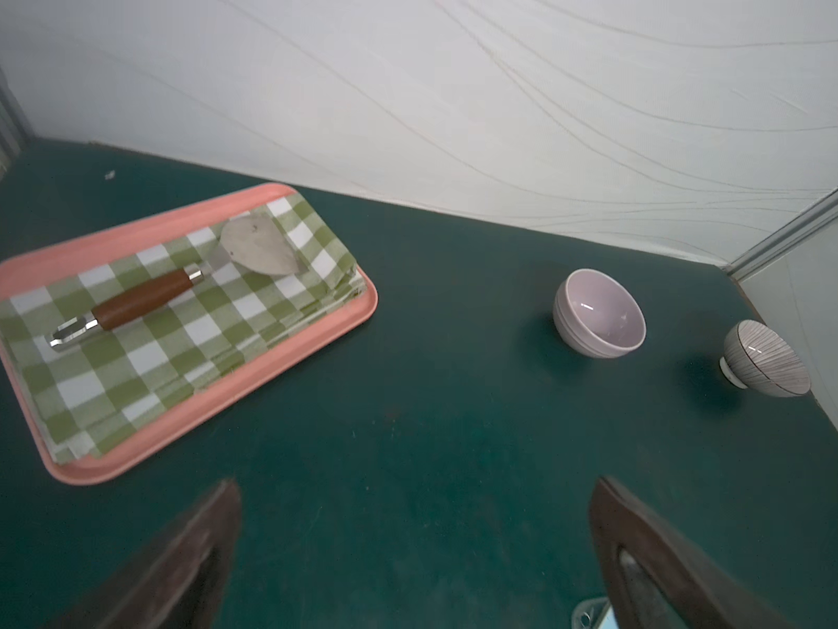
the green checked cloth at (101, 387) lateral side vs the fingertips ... left
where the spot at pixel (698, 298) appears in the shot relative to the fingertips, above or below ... above
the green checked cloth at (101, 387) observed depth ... 280 millimetres
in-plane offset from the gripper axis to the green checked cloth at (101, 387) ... left: 248 millimetres; down: 93 millimetres
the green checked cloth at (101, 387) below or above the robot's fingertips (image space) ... above
